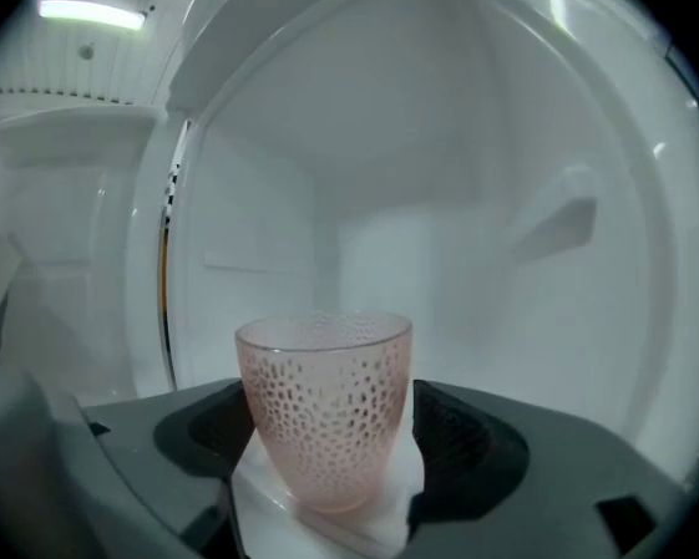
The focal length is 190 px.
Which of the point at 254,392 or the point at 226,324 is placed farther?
the point at 226,324

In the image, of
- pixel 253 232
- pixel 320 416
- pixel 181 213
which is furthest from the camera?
pixel 253 232

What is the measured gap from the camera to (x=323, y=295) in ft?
0.809

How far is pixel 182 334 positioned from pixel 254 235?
0.423 feet

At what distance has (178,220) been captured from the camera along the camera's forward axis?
13.5cm

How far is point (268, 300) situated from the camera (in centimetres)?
21.2

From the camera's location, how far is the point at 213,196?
0.158m

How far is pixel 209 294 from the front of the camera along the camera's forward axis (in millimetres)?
157

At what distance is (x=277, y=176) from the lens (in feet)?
0.717

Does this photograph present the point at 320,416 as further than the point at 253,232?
No

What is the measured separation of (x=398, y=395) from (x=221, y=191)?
9.00 inches

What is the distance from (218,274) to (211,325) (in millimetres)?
52

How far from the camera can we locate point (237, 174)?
17.6cm

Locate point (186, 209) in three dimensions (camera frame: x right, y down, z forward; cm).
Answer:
(-15.3, -6.8, 13.8)

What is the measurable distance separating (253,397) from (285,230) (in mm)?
210

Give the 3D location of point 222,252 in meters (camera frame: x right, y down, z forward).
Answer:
(-0.129, -0.029, 0.169)

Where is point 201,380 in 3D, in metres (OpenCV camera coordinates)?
(-0.146, 0.100, 0.141)

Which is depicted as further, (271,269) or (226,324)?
(271,269)

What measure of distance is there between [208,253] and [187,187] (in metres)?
0.070

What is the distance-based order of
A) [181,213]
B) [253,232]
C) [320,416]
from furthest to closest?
[253,232], [181,213], [320,416]

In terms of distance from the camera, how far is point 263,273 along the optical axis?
0.208 m

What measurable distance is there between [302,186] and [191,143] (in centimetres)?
14.5

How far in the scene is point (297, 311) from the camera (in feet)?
0.790
